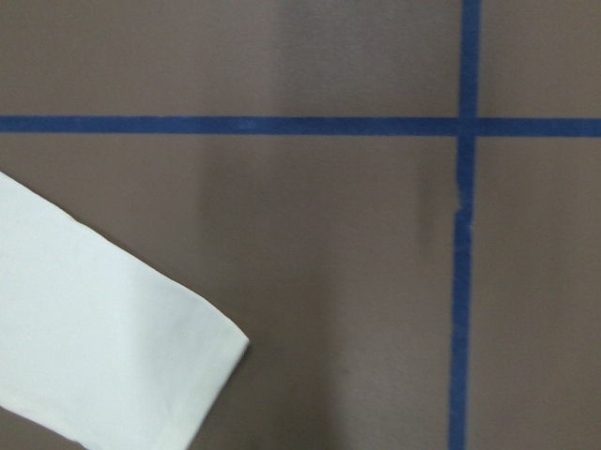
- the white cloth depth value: 0.26 metres
